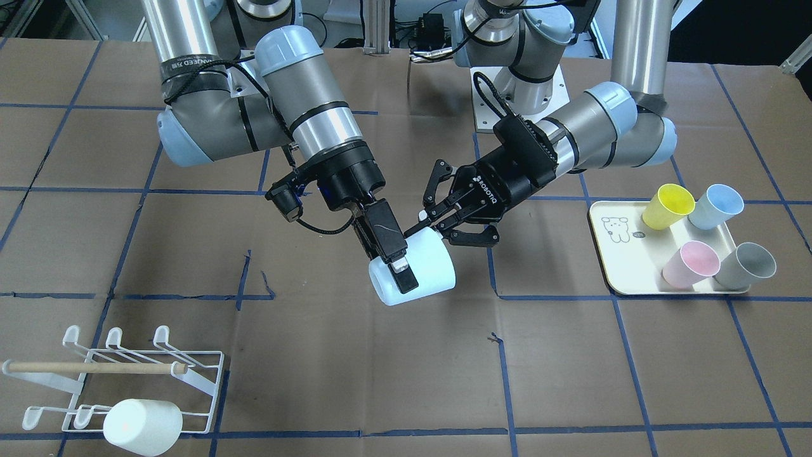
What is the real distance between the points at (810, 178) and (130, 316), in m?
1.515
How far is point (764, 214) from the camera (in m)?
0.996
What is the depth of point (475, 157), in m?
1.041
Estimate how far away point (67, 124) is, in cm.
103.1
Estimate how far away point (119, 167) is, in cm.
98.2
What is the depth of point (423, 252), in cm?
51.1
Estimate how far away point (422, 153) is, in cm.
103.8
